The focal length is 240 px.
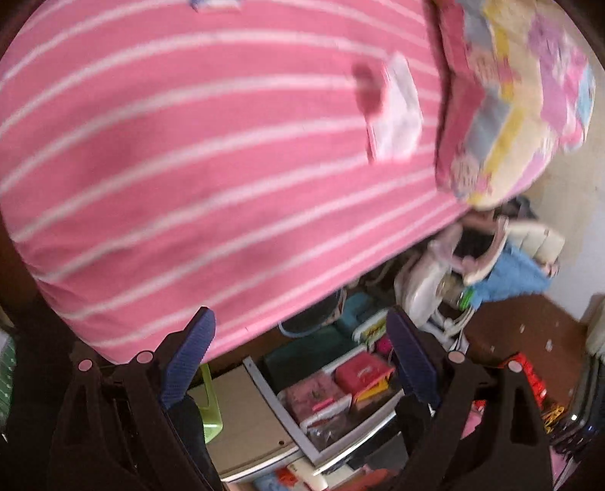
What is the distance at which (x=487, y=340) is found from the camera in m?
0.979

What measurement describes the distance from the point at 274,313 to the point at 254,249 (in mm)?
144

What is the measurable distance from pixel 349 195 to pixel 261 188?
16.7 centimetres

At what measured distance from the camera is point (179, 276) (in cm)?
27.3

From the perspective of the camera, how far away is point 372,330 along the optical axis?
1247mm

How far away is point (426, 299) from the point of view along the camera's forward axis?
3.300 feet

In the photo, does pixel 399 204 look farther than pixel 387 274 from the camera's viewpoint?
No

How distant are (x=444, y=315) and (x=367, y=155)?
48.44 inches

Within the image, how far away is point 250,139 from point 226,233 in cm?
12.1

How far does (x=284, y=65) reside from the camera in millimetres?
230

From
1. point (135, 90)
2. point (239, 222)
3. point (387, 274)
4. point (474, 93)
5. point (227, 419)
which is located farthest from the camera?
point (387, 274)

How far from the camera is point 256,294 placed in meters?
0.364

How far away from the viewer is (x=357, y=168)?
37.8 cm

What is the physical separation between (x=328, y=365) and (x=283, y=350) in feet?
0.973

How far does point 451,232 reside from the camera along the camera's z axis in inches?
36.96

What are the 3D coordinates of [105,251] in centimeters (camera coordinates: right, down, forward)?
(-22.5, 0.6, 20.1)

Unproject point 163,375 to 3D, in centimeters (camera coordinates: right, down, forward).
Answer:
(-4.9, 4.6, 6.3)

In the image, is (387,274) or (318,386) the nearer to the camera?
(318,386)

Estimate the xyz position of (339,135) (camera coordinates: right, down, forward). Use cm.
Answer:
(5.6, -16.6, 32.6)

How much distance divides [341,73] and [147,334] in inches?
18.85

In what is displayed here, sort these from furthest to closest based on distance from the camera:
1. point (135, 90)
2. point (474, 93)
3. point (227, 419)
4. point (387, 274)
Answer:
1. point (387, 274)
2. point (227, 419)
3. point (474, 93)
4. point (135, 90)

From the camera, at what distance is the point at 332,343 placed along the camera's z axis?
1.263m

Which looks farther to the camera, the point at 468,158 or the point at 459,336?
the point at 459,336
